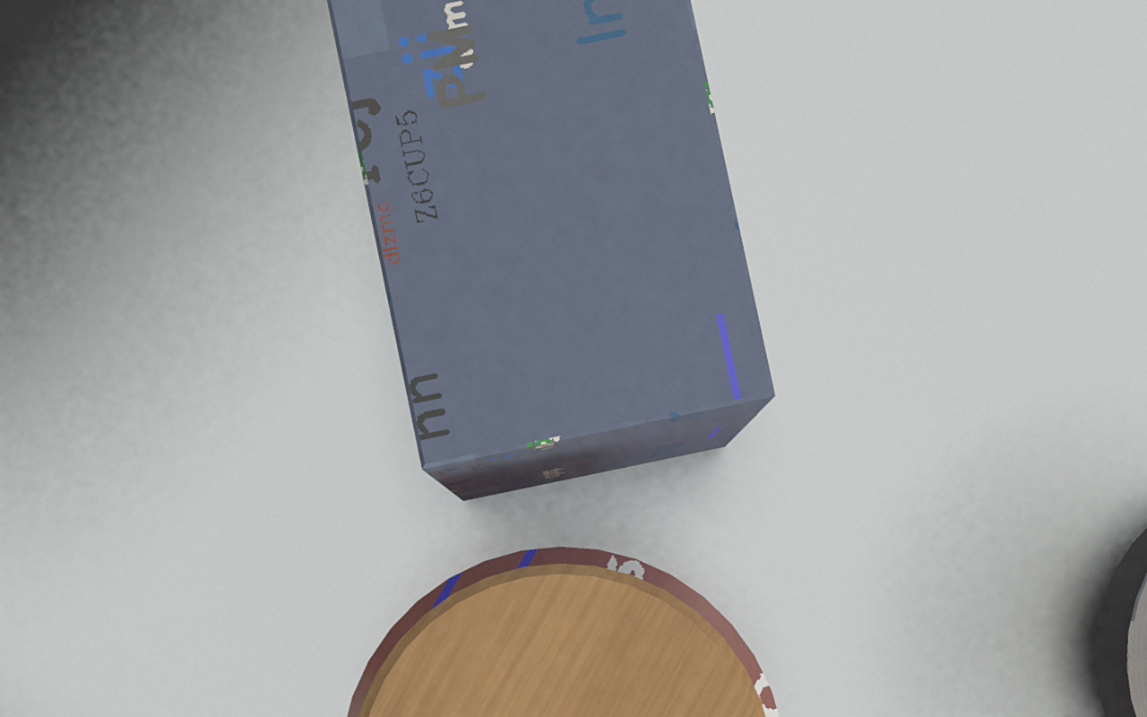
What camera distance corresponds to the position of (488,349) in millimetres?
491

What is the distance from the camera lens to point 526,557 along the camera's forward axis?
0.53 m

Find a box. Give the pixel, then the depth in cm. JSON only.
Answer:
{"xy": [552, 234], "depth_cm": 49.2}

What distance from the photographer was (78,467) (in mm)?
664

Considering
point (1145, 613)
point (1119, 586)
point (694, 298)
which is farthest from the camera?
point (1119, 586)

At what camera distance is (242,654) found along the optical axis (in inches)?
25.99

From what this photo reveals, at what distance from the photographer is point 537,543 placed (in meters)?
0.66

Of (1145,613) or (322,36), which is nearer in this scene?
(1145,613)

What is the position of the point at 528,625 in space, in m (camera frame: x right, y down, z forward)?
(-0.009, 0.050, 0.513)

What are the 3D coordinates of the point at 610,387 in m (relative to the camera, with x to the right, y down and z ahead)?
(0.007, 0.005, 0.490)

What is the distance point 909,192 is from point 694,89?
0.608ft

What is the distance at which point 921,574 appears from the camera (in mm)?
661

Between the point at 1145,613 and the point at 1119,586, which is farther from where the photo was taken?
the point at 1119,586

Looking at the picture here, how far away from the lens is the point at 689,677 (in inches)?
20.14

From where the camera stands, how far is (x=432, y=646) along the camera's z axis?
51.2 cm

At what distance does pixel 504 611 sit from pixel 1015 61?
0.23 meters

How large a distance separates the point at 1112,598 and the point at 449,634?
205 millimetres

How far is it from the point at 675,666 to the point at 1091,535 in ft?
0.61
